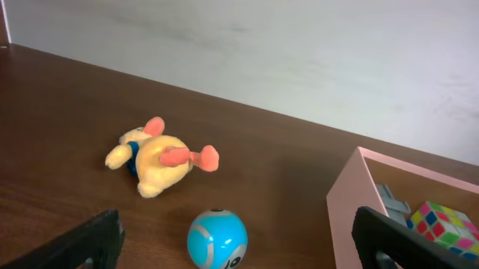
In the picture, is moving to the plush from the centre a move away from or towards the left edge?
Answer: Towards.
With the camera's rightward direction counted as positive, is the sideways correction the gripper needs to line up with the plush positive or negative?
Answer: Negative.
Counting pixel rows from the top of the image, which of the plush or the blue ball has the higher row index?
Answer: The blue ball.
